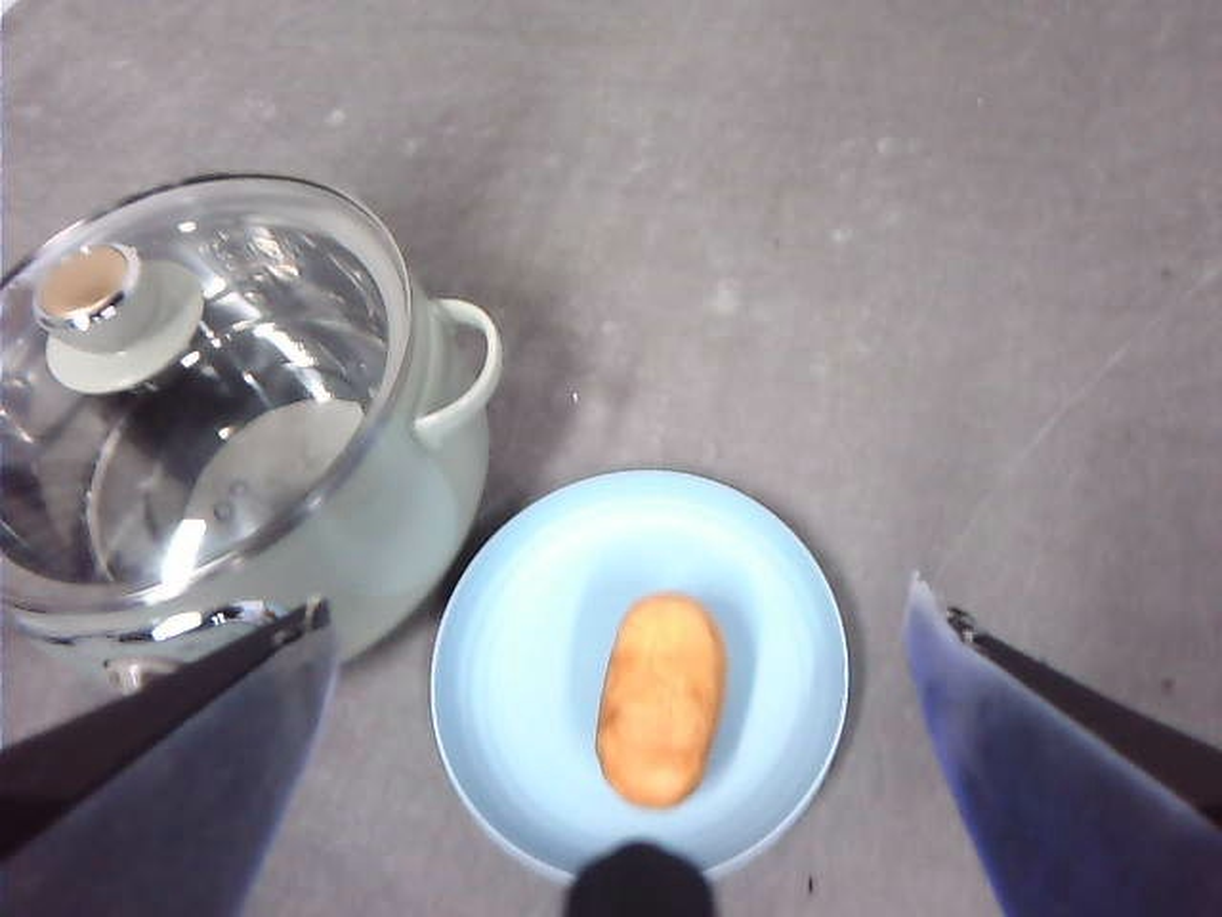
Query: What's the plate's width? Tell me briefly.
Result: About 20.1 centimetres across.
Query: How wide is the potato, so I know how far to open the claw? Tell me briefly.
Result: Maybe 5.1 centimetres.
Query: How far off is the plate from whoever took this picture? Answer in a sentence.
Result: I'd estimate 44.1 centimetres.
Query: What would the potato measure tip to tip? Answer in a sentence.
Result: I'd say 9.1 centimetres.
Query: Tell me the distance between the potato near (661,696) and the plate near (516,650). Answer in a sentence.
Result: It's about 10.2 centimetres.
